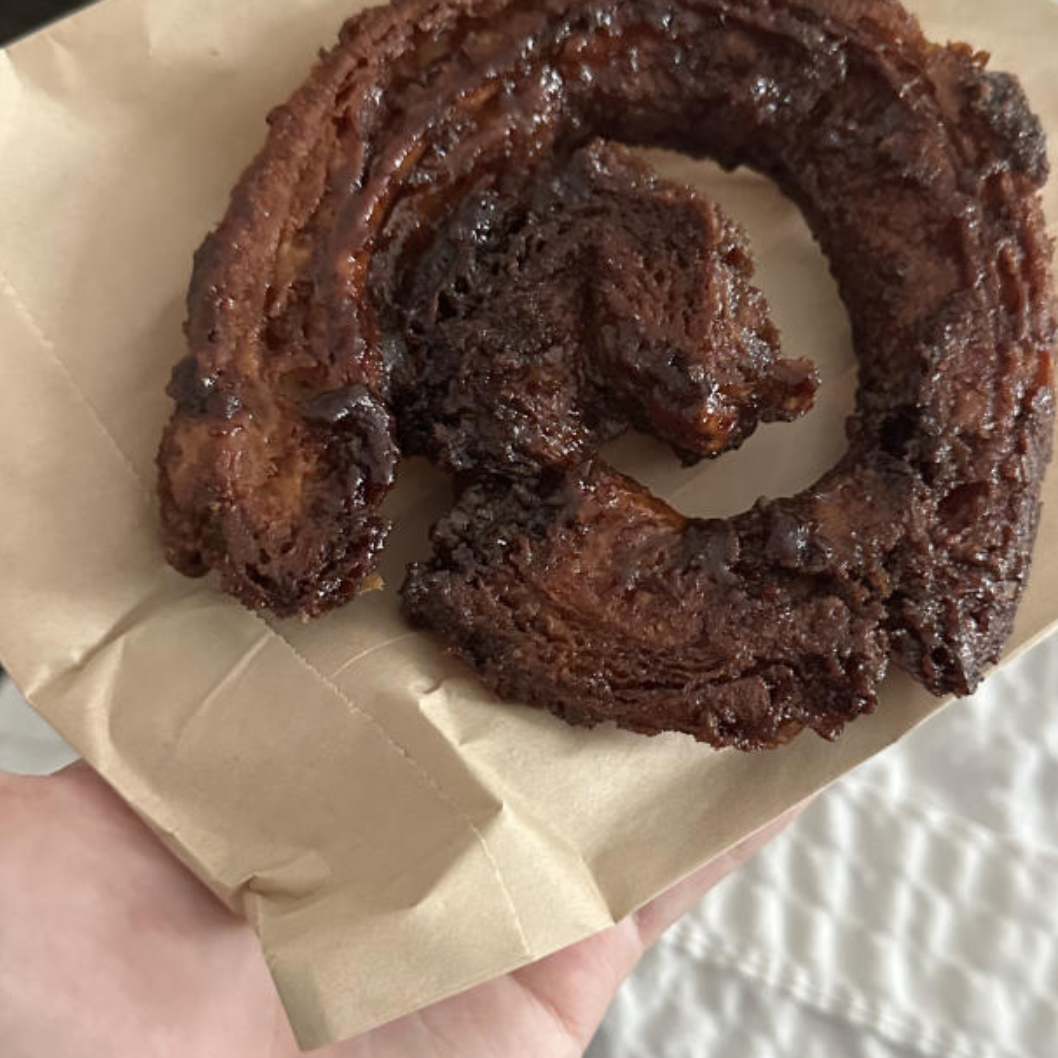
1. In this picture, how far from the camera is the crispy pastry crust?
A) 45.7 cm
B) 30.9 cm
B
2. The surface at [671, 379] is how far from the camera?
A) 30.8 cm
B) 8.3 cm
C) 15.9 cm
A
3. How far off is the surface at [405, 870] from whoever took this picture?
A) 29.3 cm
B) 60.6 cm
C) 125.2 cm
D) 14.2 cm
A
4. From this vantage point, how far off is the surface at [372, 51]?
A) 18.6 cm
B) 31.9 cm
B
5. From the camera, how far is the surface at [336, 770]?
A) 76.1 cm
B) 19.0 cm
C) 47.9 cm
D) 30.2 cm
D
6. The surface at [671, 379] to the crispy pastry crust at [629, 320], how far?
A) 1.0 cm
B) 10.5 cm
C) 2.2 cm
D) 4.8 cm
A
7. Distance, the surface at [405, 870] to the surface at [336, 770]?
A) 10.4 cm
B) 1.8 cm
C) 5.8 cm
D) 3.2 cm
B
